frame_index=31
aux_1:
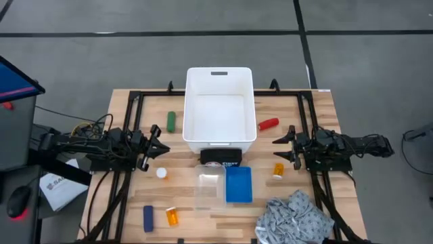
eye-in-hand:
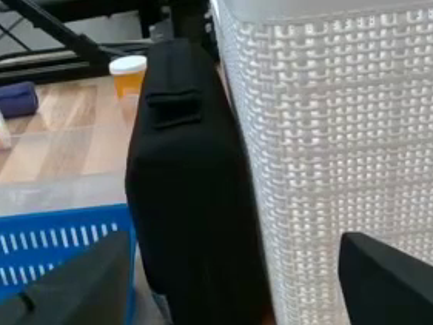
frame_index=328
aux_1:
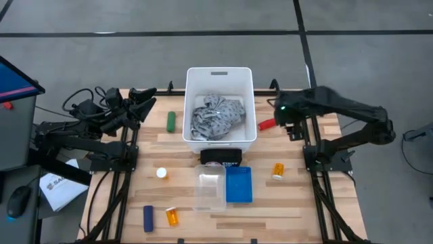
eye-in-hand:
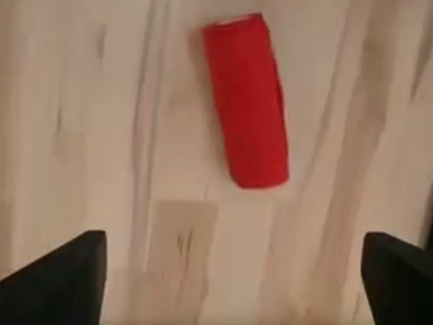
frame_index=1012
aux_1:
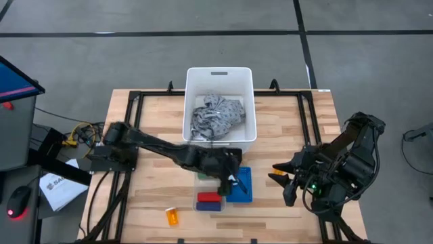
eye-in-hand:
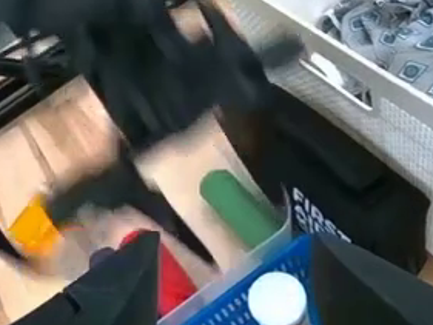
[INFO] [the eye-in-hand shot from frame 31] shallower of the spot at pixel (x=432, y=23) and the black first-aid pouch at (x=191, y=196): the spot at pixel (x=432, y=23)
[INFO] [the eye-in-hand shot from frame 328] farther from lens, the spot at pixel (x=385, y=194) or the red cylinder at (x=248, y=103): the spot at pixel (x=385, y=194)
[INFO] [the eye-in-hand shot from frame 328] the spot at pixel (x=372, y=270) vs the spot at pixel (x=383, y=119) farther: the spot at pixel (x=383, y=119)
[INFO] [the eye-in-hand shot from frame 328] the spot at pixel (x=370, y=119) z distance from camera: 14.2 inches
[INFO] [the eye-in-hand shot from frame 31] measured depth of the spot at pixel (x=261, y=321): 11.9 inches
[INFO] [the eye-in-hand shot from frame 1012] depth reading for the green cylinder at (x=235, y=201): 19.4 inches
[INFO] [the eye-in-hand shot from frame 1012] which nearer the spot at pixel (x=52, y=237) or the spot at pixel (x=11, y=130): the spot at pixel (x=52, y=237)
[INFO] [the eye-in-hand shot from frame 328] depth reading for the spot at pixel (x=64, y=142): 11.6 inches
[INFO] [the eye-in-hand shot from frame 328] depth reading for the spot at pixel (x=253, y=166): 12.6 inches
